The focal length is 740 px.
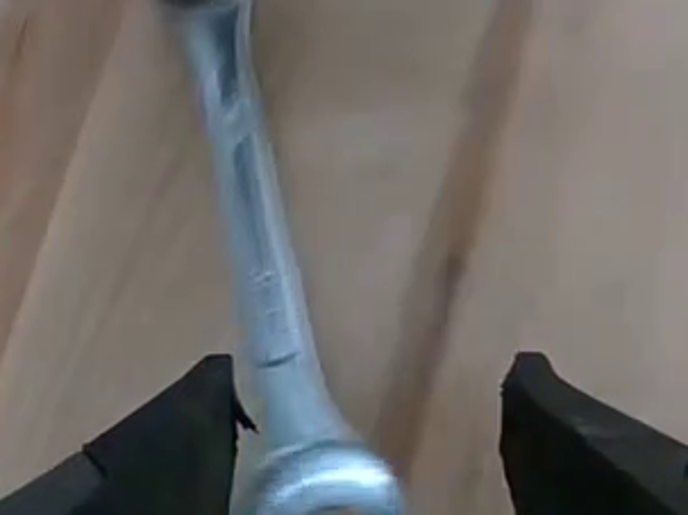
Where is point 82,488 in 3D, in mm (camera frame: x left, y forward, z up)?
(23, 64, -21)

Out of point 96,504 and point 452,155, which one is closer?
point 96,504

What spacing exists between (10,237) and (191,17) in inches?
2.43

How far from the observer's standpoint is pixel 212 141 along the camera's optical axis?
15.4 centimetres

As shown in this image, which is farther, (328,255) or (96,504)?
(328,255)

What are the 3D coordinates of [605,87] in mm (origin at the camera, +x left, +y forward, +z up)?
(-53, 152, 34)

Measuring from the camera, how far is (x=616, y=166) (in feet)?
0.485

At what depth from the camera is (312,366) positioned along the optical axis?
5.61 inches

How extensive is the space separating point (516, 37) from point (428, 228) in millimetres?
45

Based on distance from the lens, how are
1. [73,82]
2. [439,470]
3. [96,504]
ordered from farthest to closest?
1. [73,82]
2. [439,470]
3. [96,504]

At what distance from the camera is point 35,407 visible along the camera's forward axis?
0.144 metres

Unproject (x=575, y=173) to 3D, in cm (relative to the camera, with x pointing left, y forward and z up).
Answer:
(-4.6, 14.8, 1.7)

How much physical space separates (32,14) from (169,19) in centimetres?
3.2

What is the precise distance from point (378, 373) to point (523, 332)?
0.094ft

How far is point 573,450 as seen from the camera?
3.20 inches

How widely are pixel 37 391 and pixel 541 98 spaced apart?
11.8 centimetres

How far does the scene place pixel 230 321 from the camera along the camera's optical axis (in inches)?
5.74

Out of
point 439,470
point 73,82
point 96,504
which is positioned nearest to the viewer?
point 96,504

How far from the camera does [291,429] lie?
0.137 m

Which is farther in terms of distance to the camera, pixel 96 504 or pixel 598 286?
pixel 598 286

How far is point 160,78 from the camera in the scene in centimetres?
15.8

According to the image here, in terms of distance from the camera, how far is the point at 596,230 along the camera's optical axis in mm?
145

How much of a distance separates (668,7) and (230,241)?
10.2cm
